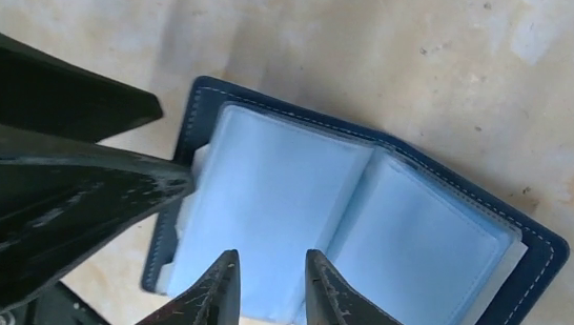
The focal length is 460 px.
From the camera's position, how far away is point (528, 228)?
156 millimetres

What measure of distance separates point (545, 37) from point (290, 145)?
9.5 cm

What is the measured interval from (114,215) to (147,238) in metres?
0.102

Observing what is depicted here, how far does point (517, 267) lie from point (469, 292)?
0.061ft

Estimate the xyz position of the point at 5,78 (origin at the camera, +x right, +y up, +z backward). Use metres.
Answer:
(-0.108, 0.032, -0.176)

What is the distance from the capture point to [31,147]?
13.1 cm

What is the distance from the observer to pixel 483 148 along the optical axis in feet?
0.564

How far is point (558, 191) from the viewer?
162mm

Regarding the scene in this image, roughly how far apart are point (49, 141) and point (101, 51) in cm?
12.9

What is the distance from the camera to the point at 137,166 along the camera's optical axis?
0.507 feet

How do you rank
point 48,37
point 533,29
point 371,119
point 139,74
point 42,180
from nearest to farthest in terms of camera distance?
point 42,180
point 533,29
point 371,119
point 139,74
point 48,37

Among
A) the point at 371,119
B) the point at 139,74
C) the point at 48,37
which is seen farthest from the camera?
the point at 48,37

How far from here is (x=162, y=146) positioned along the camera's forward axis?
24.3 cm

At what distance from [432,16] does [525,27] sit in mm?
32

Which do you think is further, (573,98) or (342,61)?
(342,61)

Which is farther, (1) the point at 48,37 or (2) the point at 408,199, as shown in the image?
(1) the point at 48,37

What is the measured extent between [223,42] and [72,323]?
22.1 centimetres

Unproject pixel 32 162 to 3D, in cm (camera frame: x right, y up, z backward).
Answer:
(-7.3, 0.0, -13.0)

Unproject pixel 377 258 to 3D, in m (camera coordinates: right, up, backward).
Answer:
(0.034, -0.036, -0.169)

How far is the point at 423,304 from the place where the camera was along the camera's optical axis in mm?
152

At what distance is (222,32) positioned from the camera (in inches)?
8.51

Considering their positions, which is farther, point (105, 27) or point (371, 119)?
point (105, 27)

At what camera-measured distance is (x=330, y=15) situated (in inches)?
7.53
